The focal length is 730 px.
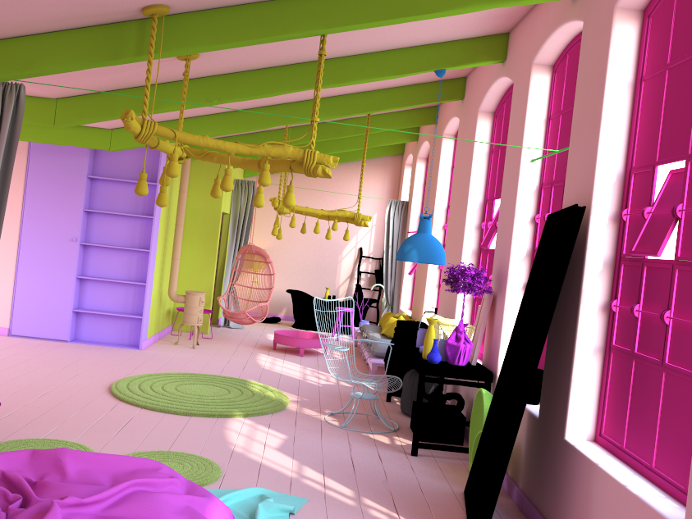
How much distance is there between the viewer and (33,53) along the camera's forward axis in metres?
5.22

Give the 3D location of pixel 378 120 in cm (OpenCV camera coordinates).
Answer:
(51, -219, 1141)

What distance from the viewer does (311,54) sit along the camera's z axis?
7054 mm

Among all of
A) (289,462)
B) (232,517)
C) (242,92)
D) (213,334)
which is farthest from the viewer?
(213,334)

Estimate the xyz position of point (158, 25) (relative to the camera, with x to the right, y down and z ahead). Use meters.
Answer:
(-1.37, -1.71, 5.26)

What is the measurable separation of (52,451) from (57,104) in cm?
433

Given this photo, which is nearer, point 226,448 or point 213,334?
point 226,448

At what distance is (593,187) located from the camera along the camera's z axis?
475 cm

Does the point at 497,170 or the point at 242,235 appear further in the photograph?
the point at 242,235

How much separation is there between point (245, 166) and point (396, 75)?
2118mm

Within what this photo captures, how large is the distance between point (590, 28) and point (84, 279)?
305 inches

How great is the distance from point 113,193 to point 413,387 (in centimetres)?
521

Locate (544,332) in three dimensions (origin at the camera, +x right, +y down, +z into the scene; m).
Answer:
(1.21, 0.44, 4.47)

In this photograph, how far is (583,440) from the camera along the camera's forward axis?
478 cm

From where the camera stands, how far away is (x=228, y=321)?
1355 cm

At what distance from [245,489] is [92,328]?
20.0ft

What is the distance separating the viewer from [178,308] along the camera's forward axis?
39.0ft

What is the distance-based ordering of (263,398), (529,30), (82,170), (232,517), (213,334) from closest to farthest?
1. (232,517)
2. (529,30)
3. (263,398)
4. (82,170)
5. (213,334)

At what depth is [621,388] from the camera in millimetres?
4528

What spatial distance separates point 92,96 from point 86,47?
210cm

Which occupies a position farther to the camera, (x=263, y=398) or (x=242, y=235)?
(x=242, y=235)

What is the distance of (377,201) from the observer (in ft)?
51.5

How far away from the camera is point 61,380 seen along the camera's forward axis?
306 inches
